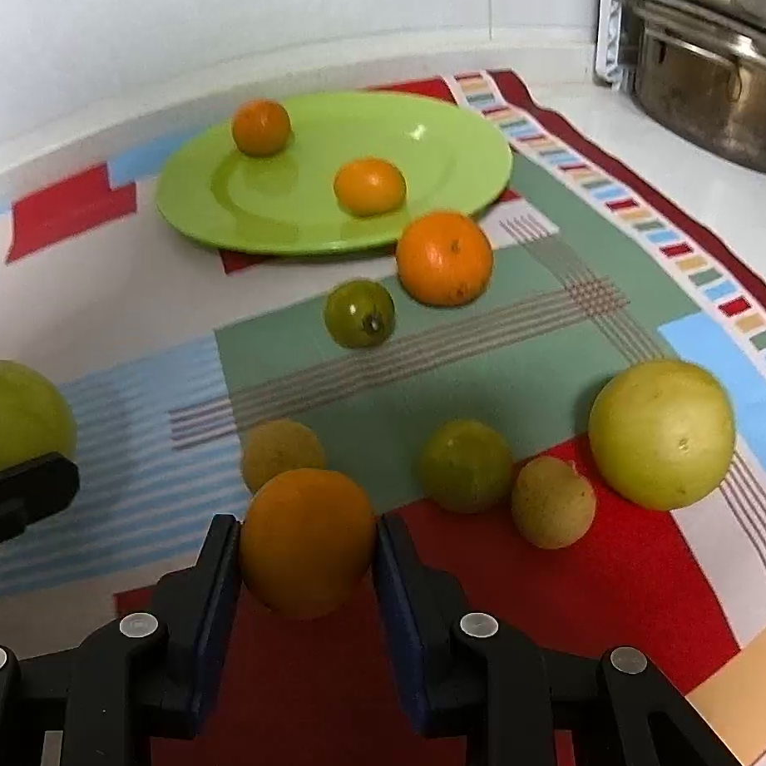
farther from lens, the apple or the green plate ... the green plate
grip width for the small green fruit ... 28 mm
